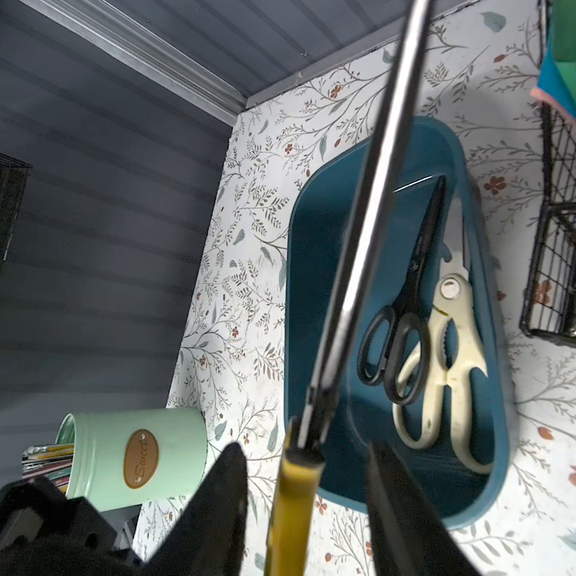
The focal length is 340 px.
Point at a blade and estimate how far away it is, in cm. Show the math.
Location: (455, 244)
Endpoints: (453, 196), (453, 273)
Size in the image = 273 - 196 = 77 px
Actual size: about 5.7 cm
Depth = focal length * actual size / size in the image = 340 * 5.7 / 77 = 25.2 cm
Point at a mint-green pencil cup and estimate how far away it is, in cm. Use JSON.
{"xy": [140, 452], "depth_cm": 40.1}
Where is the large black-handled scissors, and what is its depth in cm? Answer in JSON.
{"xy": [401, 314], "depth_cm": 28.1}
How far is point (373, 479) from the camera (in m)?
0.088
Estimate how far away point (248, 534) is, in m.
0.366
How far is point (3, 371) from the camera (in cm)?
46.8
